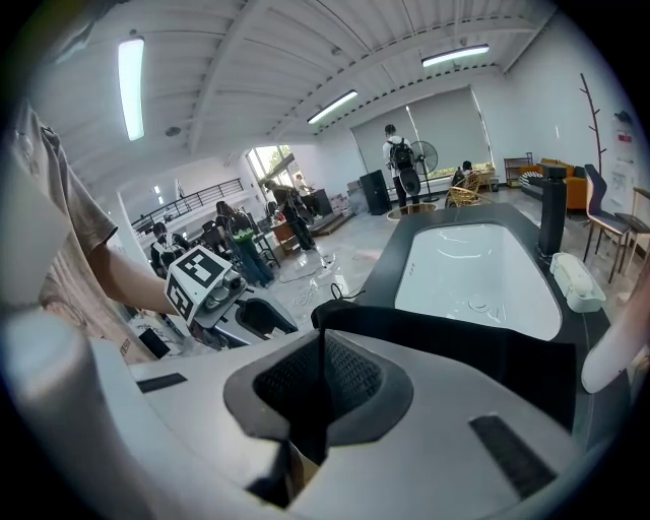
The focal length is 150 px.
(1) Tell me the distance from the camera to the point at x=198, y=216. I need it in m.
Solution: 6.3 m.
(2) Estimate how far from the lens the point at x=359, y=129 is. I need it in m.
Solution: Its depth is about 3.7 m.
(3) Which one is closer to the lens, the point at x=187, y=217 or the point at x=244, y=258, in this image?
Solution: The point at x=244, y=258, by the look of it.
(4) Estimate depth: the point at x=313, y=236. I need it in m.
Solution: It's roughly 4.1 m from the lens.
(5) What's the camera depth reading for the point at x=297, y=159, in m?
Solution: 5.1 m from the camera.
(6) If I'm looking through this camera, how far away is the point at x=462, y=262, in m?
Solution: Approximately 0.3 m.
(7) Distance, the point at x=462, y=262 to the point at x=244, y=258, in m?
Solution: That's roughly 2.7 m.
